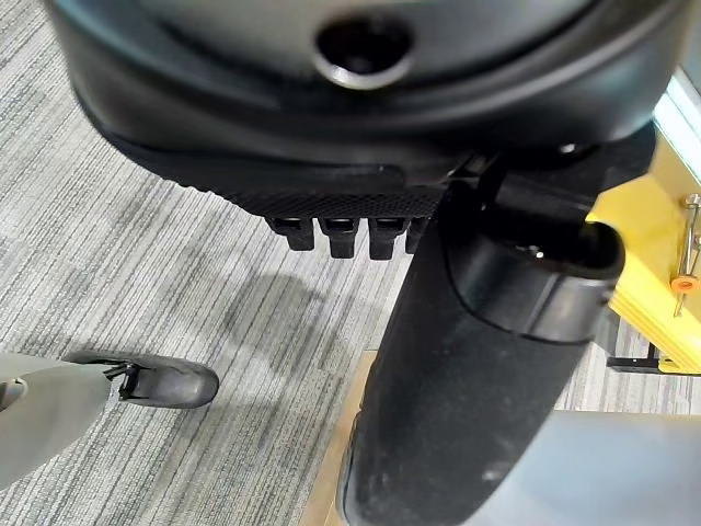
How far away from the viewer does the surface at (196, 407) sit? Tell me briefly.
=> 48.4 cm, roughly.
How far is the surface at (101, 237) from me, looking through this camera? Tell me briefly.
=> Approximately 48.7 cm.
Estimate the distance from the camera to the surface at (449, 400). Tell me briefly.
=> I'd estimate 6.3 cm.
If you measured from the camera, would the surface at (625, 353) or the surface at (333, 402) be closer? Tell me briefly.
=> Looks like the surface at (333, 402).
In terms of depth, which comes first from the camera: the surface at (434, 481) or the surface at (39, 425)? Tell me briefly.
=> The surface at (434, 481) is in front.
